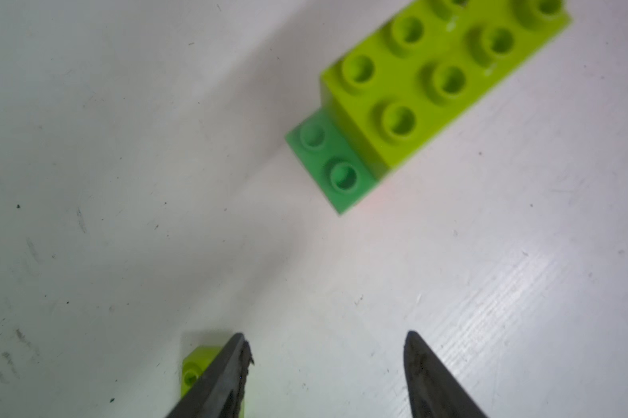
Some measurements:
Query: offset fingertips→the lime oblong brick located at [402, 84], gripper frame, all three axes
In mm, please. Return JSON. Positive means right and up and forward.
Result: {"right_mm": 19, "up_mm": 80, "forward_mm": 13}
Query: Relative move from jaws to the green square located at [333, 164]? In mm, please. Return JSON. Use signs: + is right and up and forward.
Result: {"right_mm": 2, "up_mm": 57, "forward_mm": 19}
